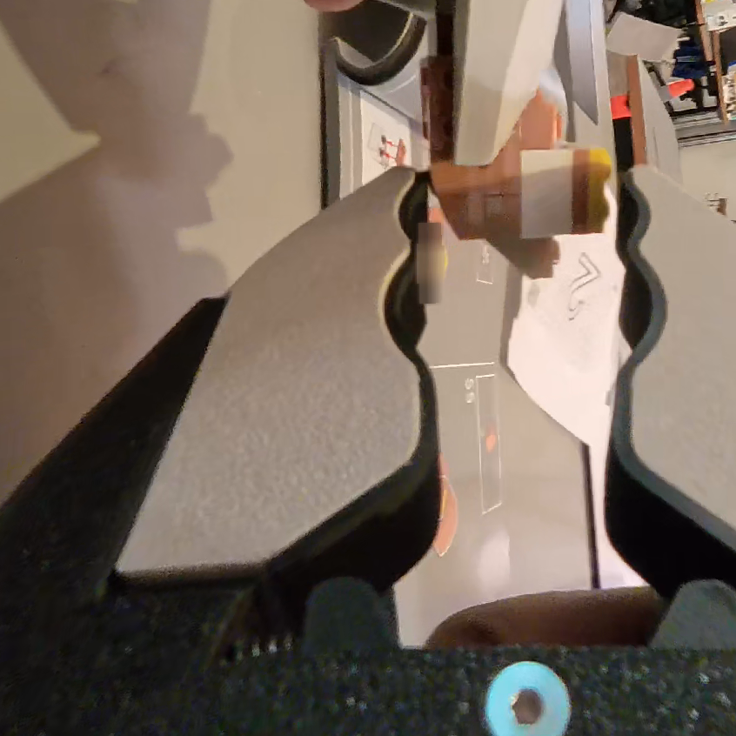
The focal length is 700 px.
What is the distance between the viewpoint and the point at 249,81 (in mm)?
185

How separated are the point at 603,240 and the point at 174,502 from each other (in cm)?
38.8

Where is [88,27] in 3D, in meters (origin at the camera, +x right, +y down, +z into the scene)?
(-0.055, -0.070, 0.146)

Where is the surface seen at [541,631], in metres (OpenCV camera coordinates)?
(0.028, 0.039, 0.114)

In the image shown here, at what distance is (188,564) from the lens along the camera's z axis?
0.072 metres

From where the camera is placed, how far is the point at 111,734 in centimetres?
5.9

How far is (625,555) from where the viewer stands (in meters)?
0.078

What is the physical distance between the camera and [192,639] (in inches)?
2.64

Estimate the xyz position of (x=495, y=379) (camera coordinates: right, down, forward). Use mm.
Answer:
(60, 3, 317)

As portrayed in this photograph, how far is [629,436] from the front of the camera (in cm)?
7.3

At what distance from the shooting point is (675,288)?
8.8 cm

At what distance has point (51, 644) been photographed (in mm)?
69

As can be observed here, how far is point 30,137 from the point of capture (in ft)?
0.453
